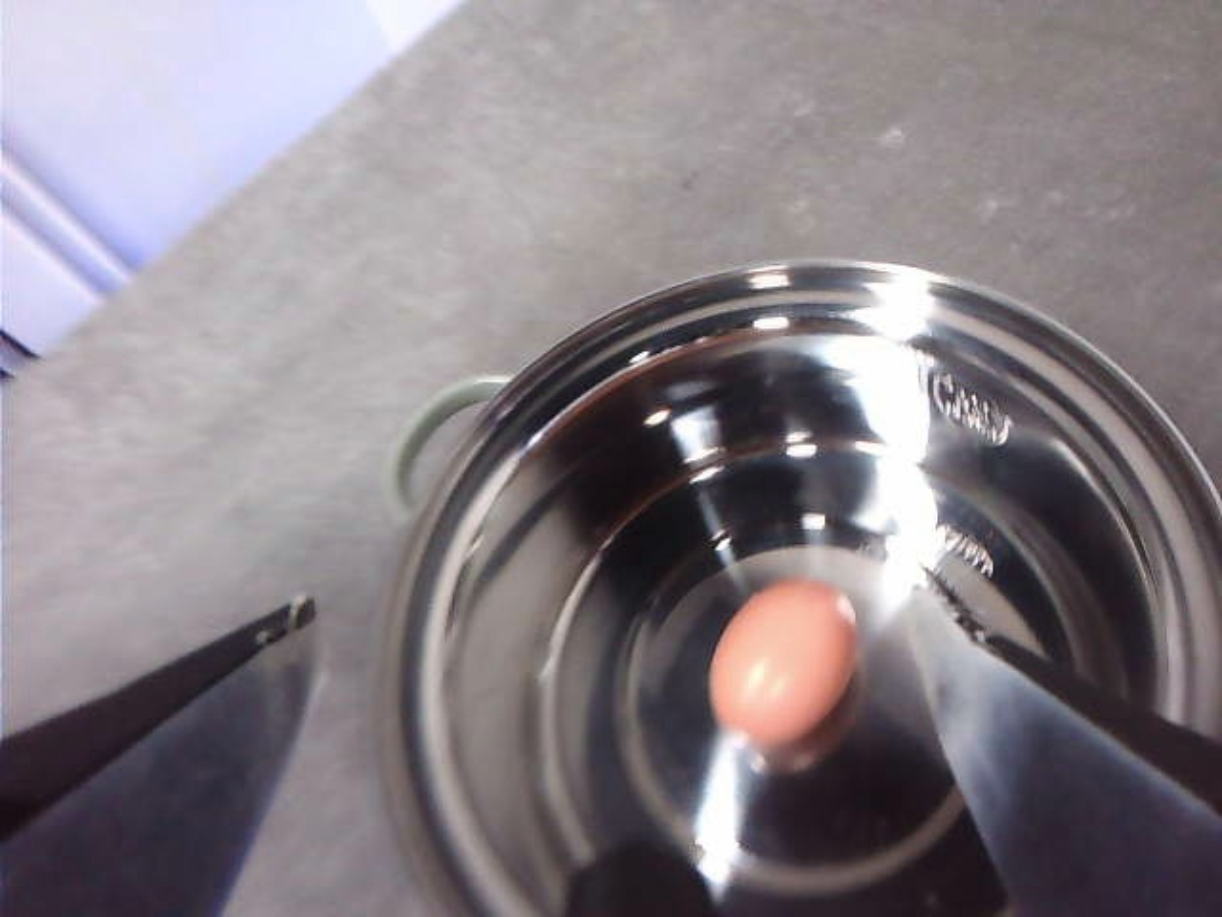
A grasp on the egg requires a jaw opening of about 4 cm.
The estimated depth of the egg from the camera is 27 cm.
